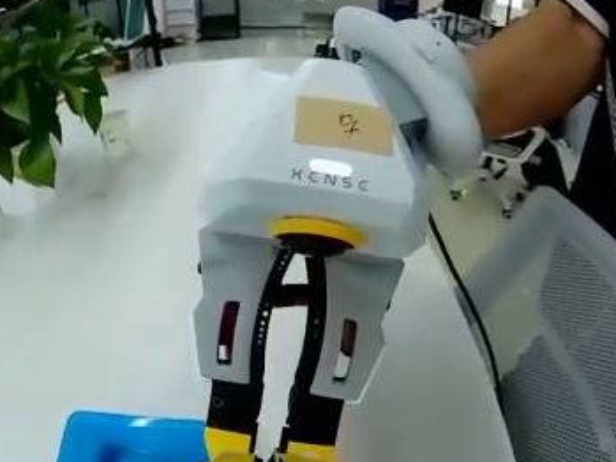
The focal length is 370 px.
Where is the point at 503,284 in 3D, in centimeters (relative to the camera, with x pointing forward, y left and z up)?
(36.2, -21.3, -5.0)

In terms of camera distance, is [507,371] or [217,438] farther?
[507,371]

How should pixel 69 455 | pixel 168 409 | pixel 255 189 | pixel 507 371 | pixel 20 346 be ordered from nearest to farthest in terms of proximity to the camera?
pixel 255 189 < pixel 69 455 < pixel 168 409 < pixel 20 346 < pixel 507 371

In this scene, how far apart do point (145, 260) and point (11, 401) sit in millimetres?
229

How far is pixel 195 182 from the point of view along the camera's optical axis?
0.571 m

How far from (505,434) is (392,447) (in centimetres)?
10.9

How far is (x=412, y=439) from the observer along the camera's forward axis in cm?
25.7

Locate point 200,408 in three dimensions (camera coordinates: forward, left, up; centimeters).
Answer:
(27.0, 8.7, -14.4)

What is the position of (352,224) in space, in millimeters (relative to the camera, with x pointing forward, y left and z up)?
(94, -11, 2)

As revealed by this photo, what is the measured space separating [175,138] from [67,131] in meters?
0.376

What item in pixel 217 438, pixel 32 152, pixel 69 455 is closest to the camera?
pixel 217 438

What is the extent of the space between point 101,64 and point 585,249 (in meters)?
0.644

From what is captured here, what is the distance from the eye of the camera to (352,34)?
4.08 inches

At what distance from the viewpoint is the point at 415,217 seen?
0.320 ft

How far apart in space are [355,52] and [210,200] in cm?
6.5

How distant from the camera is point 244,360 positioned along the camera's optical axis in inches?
5.71

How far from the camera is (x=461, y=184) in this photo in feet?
7.441

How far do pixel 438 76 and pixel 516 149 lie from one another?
210.8 cm

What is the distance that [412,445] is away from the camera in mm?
254

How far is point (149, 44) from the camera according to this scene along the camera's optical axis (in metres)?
1.481

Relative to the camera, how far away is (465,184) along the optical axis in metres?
2.268

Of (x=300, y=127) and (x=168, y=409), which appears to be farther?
(x=168, y=409)

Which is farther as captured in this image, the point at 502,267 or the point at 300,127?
the point at 502,267
